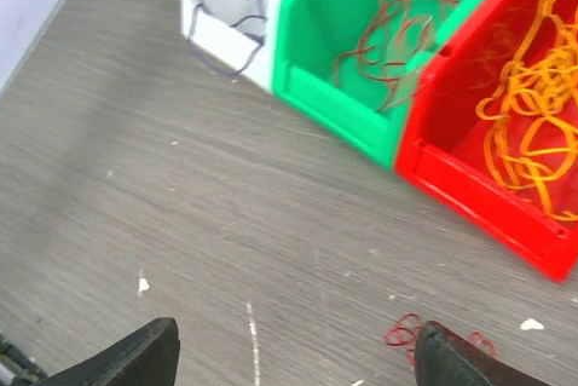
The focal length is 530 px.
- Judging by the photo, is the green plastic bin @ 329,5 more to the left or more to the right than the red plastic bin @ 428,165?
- Left
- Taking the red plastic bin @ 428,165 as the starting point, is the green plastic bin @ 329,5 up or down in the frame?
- Up
